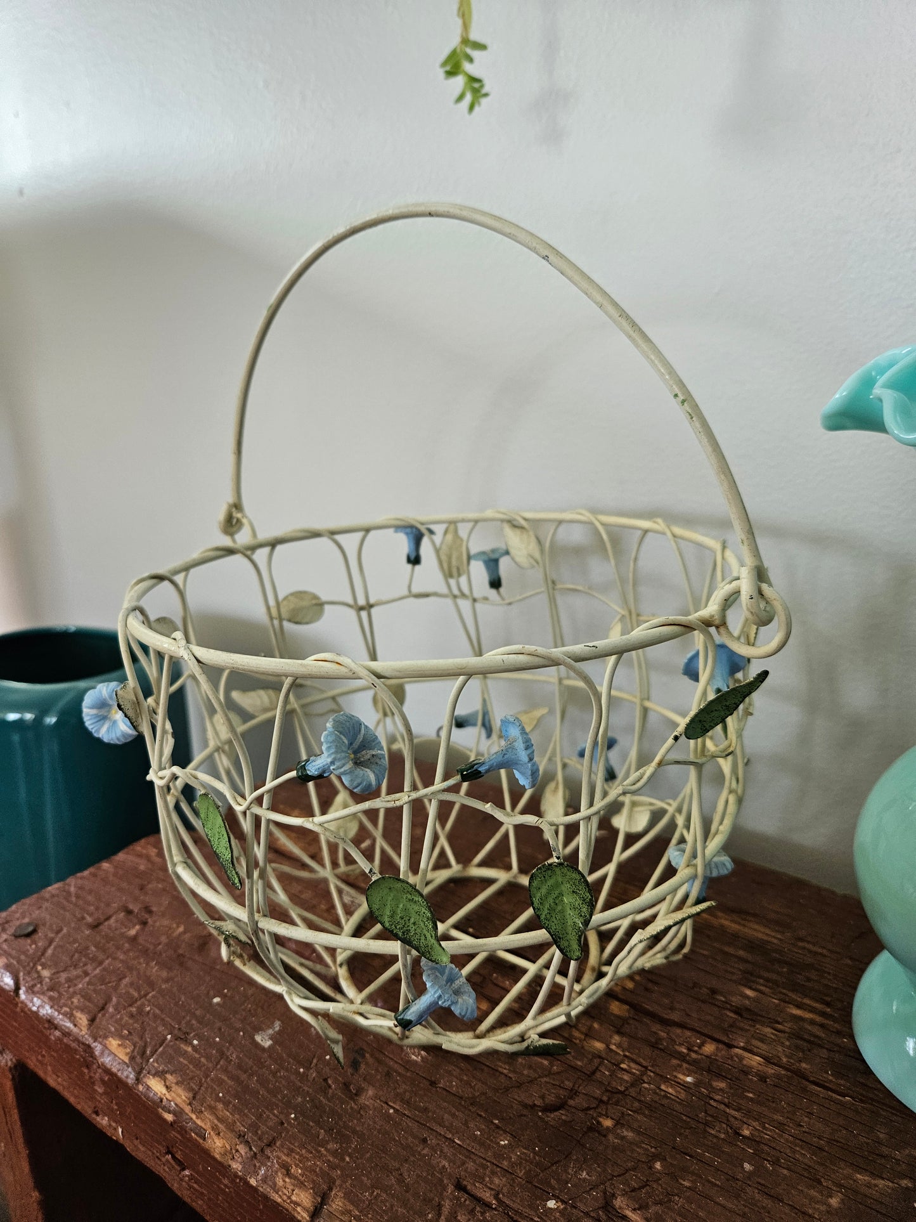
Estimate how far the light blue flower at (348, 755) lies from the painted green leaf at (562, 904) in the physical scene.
88 millimeters
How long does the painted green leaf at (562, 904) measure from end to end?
34 millimeters
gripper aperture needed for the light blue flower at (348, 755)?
31 millimeters
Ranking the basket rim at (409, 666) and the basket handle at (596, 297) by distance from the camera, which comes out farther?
The basket handle
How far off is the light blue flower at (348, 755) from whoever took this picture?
350 millimeters
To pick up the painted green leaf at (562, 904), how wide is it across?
21 millimeters
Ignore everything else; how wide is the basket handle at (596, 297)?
198 millimeters
